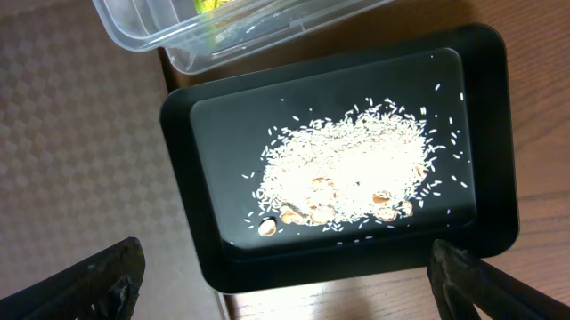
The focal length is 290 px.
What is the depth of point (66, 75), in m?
0.273
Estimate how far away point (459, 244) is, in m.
0.261
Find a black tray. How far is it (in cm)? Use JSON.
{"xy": [218, 115], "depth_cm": 26.9}
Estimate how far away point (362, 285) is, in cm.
29.5
